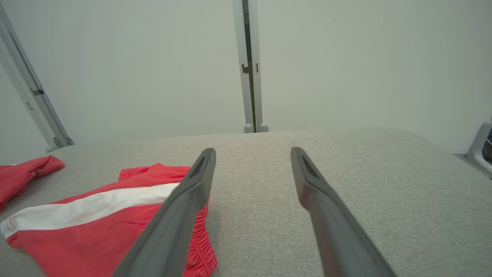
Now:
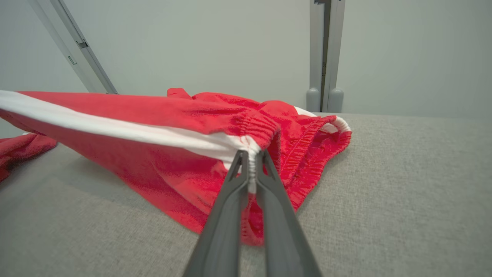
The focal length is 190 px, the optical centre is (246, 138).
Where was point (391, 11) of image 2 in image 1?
[285, 78]
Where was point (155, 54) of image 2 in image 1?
[121, 101]
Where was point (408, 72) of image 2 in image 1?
[301, 111]
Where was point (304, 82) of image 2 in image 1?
[243, 120]
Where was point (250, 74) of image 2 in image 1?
[204, 115]
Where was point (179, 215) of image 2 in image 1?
hidden
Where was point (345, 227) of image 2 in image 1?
[266, 164]
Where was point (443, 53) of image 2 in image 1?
[316, 99]
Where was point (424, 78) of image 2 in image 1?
[310, 114]
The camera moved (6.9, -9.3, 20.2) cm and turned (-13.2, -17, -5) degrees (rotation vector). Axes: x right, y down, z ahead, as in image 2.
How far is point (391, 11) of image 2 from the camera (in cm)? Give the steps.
Match in image 1: (285, 78)
Lens distortion: too large to triangulate
Depth ≈ 41.6 cm
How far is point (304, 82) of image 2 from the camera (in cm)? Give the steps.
Match in image 1: (243, 120)
Lens distortion: small
Corrected for the turn = (243, 120) rotated by (13.2, 17, 5) degrees = (306, 74)
Shift in y = 74 − 82 = -8 px, too small to triangulate
Depth ≈ 59.7 cm
